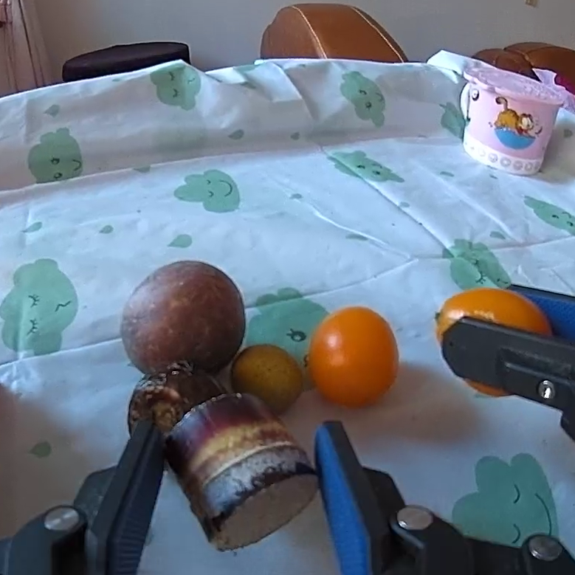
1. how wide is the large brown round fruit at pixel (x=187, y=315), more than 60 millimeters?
No.
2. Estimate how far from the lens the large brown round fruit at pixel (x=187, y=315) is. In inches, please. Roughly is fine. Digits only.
6
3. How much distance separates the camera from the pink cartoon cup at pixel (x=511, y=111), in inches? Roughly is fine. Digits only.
12
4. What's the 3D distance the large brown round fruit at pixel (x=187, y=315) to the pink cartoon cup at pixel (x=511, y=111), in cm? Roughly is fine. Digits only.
36
